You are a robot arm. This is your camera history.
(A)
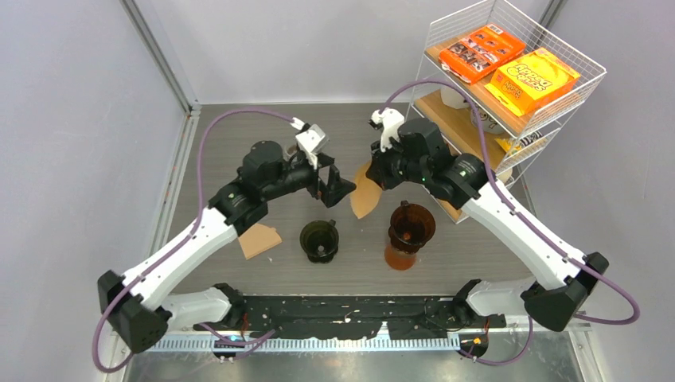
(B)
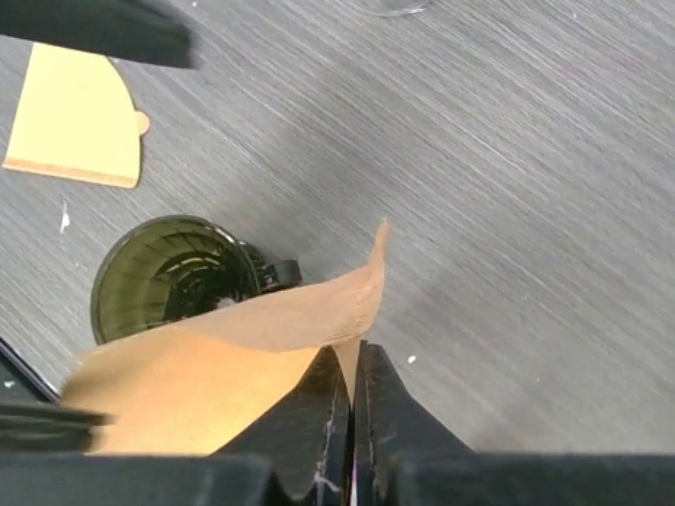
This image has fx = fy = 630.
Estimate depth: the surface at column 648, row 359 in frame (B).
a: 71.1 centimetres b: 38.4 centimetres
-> b
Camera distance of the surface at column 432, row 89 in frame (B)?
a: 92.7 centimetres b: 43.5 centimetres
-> b
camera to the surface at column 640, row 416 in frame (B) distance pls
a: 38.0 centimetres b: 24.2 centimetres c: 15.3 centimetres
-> a
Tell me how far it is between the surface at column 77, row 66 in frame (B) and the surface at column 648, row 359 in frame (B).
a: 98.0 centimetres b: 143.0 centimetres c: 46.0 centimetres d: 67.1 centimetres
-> c
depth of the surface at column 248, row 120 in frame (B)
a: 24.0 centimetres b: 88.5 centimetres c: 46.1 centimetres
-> c
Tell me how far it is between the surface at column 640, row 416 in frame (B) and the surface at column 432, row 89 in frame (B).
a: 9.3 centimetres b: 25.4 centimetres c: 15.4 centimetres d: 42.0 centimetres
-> b
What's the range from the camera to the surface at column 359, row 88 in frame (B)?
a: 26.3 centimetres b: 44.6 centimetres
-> b
